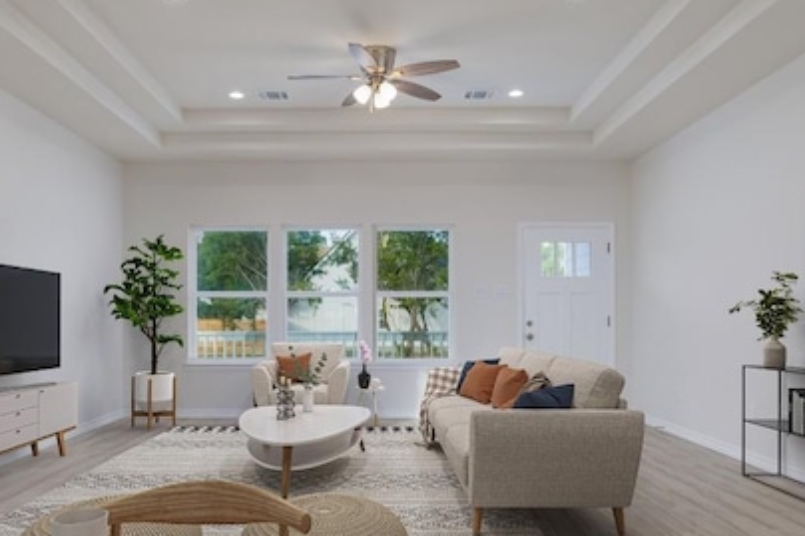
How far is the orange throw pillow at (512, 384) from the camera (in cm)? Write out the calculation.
Edge pixels: (507, 365), (495, 408)
Physical size ≈ 31.7 cm
Size in the image = √((507 − 495)² + (408 − 365)²) = 45 px
Focal length ≈ 610 px
Distance from the camera = focal length × physical size / size in the image = 610 × 31.7 / 45 = 429.7 cm
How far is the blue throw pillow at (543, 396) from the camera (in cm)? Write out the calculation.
Edge pixels: (516, 398), (574, 398)
Physical size ≈ 30.0 cm
Size in the image = 574 − 516 = 58 px
Distance from the camera = focal length × physical size / size in the image = 610 × 30.0 / 58 = 315.5 cm
